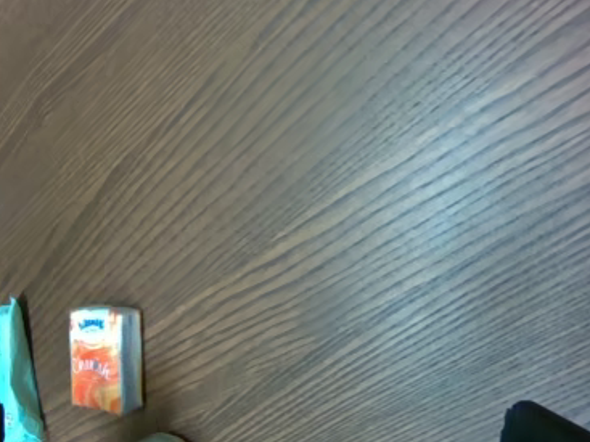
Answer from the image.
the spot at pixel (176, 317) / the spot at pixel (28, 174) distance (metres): 0.196
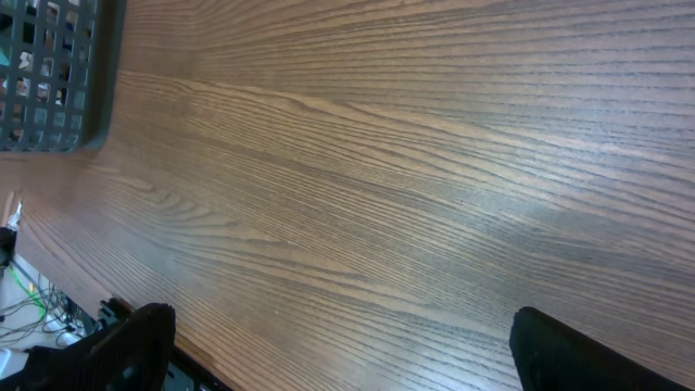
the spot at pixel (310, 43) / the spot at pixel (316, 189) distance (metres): 0.162
